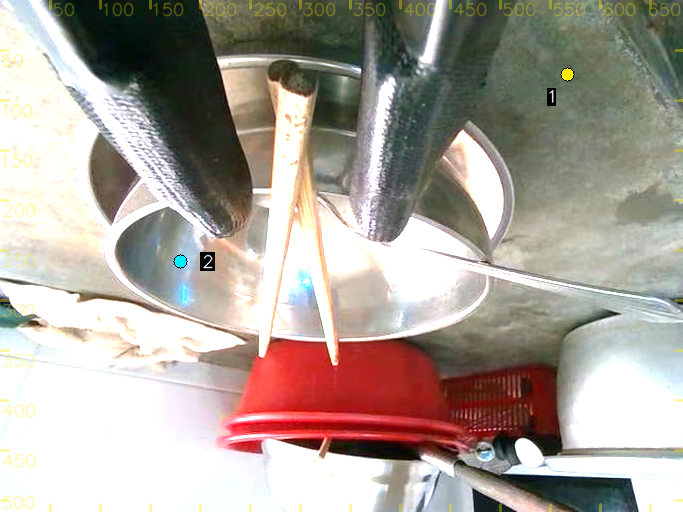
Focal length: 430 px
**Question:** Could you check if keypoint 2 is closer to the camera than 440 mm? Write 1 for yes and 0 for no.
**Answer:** 1

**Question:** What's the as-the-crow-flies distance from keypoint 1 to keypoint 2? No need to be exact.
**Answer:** They're about 175 mm apart.

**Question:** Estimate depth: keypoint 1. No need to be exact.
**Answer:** That's 157 mm.

